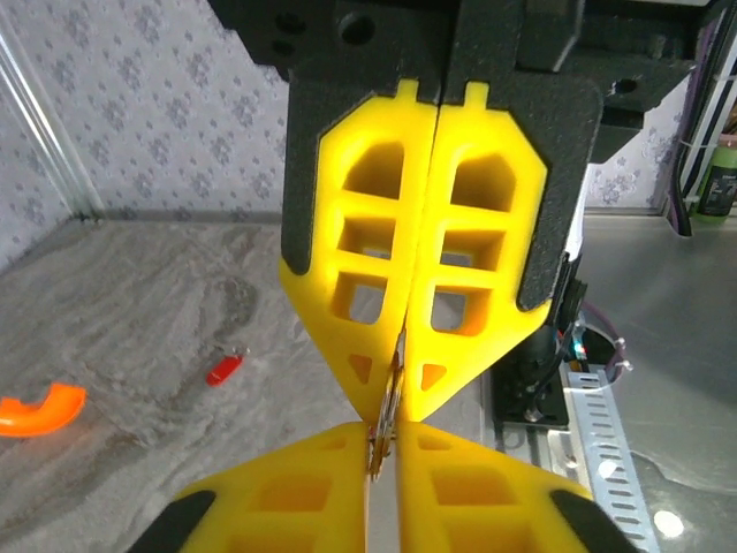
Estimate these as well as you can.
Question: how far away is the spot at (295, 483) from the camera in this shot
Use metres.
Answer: 0.07 m.

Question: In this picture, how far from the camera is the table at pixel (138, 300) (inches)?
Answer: 24 in.

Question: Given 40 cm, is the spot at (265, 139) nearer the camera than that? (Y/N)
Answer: N.

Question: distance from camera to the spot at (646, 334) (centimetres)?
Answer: 51 cm.

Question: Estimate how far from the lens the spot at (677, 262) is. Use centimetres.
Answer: 60 cm.

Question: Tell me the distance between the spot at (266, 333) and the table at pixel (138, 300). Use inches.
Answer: 8 in.

